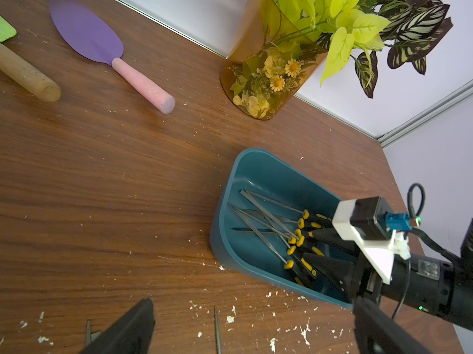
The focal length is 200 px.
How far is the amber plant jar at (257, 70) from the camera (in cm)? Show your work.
Real span ~ 16.0 cm
Opposite edges: (235, 104), (290, 21)
Span in the image = sqrt((290 - 235)**2 + (104 - 21)**2) = 100 px
Depth = focal length * real span / span in the image = 200 * 16.0 / 100 = 32.0 cm
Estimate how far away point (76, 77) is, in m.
0.271
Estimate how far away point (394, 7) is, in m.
0.277
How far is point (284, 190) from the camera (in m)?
0.359
